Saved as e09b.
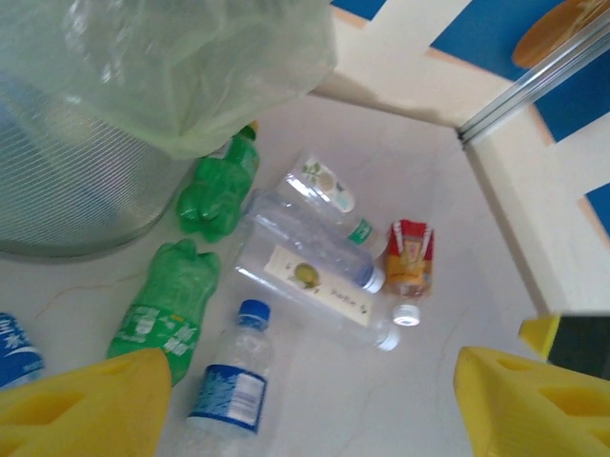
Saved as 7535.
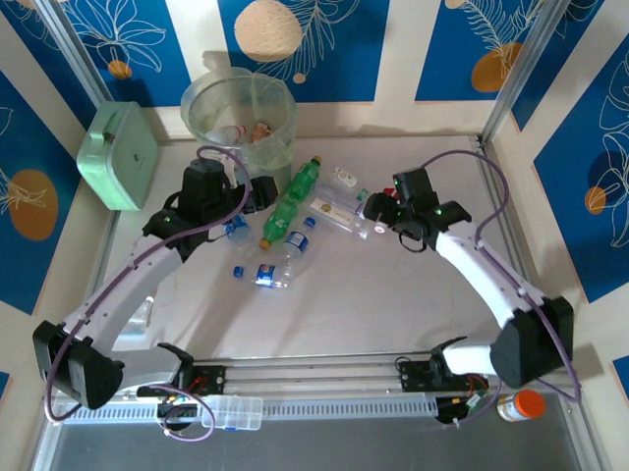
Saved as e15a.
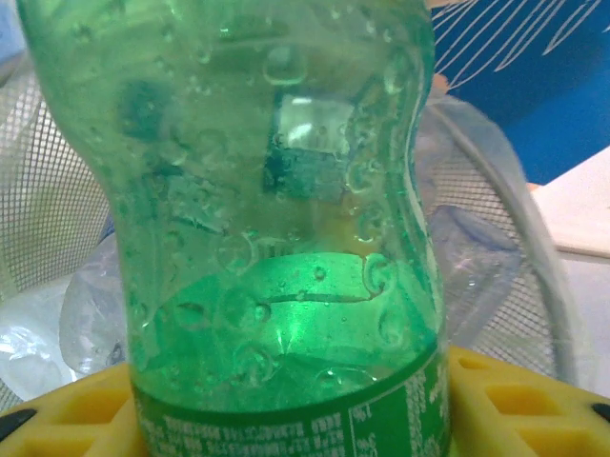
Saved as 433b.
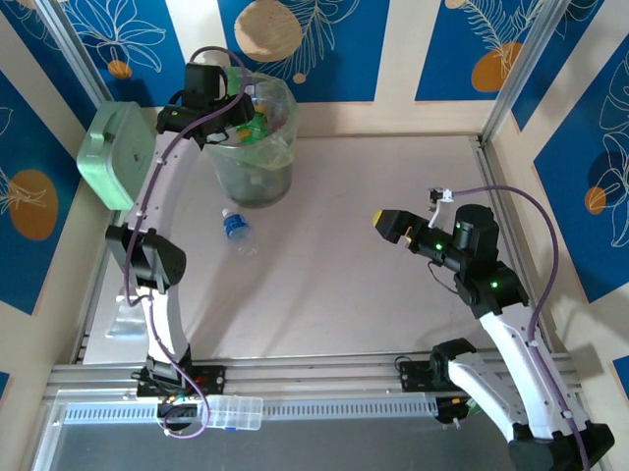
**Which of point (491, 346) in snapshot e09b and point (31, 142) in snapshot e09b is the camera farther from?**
Point (491, 346) in snapshot e09b.

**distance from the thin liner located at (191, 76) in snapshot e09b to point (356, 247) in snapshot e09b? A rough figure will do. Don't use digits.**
Thirty-one centimetres.

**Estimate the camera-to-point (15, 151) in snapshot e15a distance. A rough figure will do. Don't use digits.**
Sixteen centimetres.

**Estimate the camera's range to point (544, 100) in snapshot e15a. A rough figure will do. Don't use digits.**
Thirty-three centimetres.

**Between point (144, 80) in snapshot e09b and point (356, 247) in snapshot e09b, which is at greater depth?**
Point (356, 247) in snapshot e09b.

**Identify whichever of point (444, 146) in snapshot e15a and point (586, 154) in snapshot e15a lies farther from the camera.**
Point (586, 154) in snapshot e15a.

